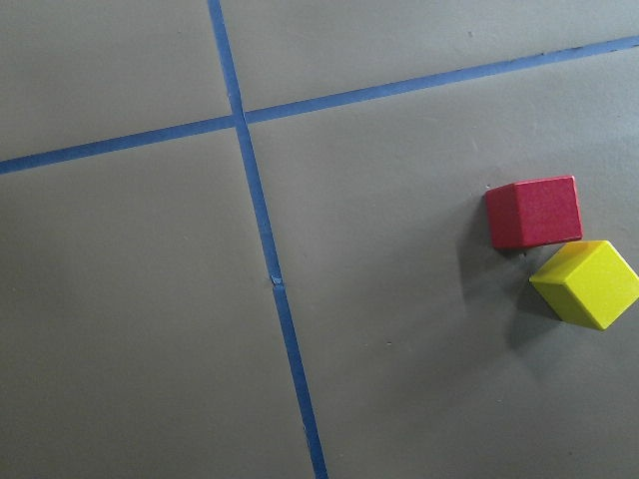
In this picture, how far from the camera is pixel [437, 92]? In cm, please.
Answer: Pixel [437, 92] sits about 38.8 centimetres away.
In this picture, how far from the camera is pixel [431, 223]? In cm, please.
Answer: Pixel [431, 223] sits about 38.3 centimetres away.
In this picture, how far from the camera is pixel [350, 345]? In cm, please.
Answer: Pixel [350, 345] sits about 37.3 centimetres away.
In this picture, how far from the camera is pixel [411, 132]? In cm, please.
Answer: Pixel [411, 132] sits about 38.5 centimetres away.
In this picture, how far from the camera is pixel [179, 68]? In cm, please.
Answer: Pixel [179, 68] sits about 36.9 centimetres away.
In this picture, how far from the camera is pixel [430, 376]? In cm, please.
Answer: Pixel [430, 376] sits about 37.8 centimetres away.
